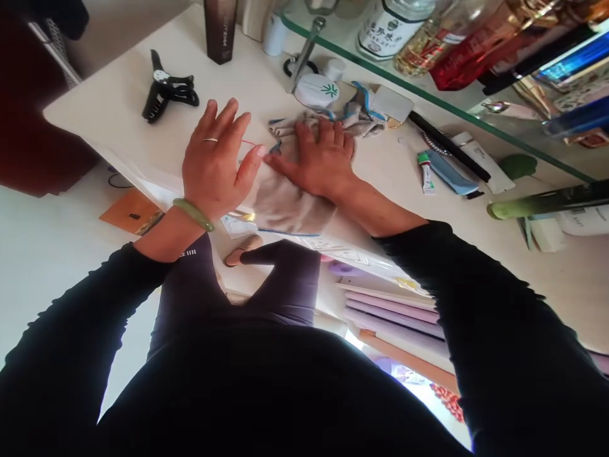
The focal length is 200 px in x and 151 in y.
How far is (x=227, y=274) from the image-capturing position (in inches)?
34.48

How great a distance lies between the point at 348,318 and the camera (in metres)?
1.09

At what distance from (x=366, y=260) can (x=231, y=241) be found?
2.190 feet

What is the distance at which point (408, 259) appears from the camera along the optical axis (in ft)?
0.92

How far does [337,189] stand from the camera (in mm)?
265

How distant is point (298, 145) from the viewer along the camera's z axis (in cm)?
29.7

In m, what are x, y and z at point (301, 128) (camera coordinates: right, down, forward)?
(-0.007, -0.196, 0.305)

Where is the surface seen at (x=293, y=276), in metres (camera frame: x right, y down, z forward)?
(-0.034, 0.177, 0.548)

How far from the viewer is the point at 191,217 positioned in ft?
0.65

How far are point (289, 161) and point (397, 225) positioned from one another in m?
0.18

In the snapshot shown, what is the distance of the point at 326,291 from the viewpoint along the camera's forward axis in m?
1.15

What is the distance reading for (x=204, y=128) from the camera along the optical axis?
198mm

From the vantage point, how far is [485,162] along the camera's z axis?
0.47 metres

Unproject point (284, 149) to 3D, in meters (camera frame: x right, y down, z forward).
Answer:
(-0.031, -0.155, 0.297)
